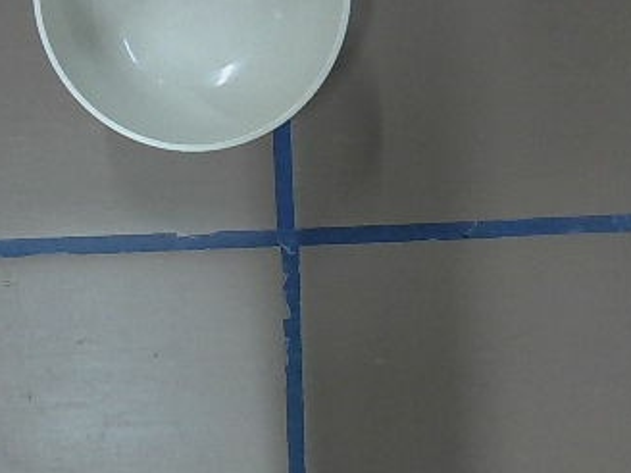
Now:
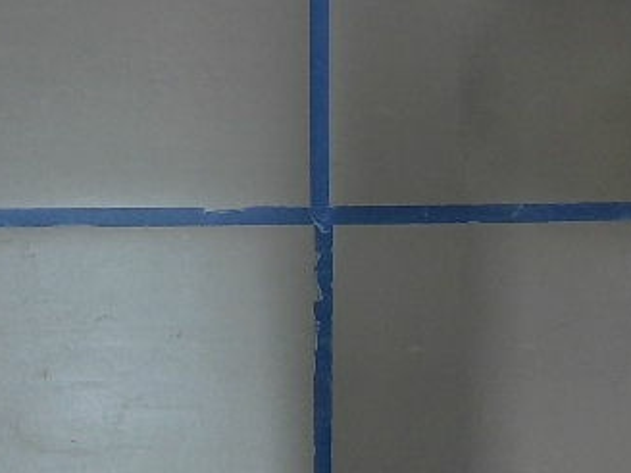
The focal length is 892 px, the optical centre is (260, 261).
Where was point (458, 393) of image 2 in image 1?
[424, 402]
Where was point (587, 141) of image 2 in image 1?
[536, 160]
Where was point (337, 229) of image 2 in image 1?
[303, 250]
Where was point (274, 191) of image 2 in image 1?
[241, 216]
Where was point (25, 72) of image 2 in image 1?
[4, 110]
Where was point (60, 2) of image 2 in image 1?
[35, 45]
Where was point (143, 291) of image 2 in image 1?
[121, 314]
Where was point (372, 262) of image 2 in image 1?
[337, 280]
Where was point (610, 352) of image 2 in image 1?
[566, 359]
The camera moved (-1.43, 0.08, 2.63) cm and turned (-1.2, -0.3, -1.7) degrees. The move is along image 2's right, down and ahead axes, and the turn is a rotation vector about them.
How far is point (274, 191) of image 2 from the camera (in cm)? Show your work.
Same point in image 1: (241, 216)
Lens distortion: small
With the camera's turn undone = (241, 216) rotated by (1.2, 0.3, 1.7) degrees = (247, 197)
Disparity in x = 247 − 274 = -27 px
Pixels from centre = 247 − 260 = -13 px
Depth = (focal length × move right − pixels from centre × move ahead) ÷ disparity = (892 × (-1.43) − (-13) × 2.63) ÷ (-27) = (-1275.56 − (-34.19)) ÷ (-27) = -1241.37 ÷ (-27) = 46.0 cm
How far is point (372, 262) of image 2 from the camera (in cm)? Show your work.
Same point in image 1: (337, 280)
Lens distortion: small
With the camera's turn undone = (337, 280) rotated by (1.2, 0.3, 1.7) degrees = (341, 264)
Disparity in x = 341 − 372 = -31 px
Pixels from centre = 341 − 260 = 81 px
Depth = (focal length × move right − pixels from centre × move ahead) ÷ disparity = (892 × (-1.43) − 81 × 2.63) ÷ (-31) = (-1275.56 − 213.03) ÷ (-31) = -1488.59 ÷ (-31) = 48.0 cm
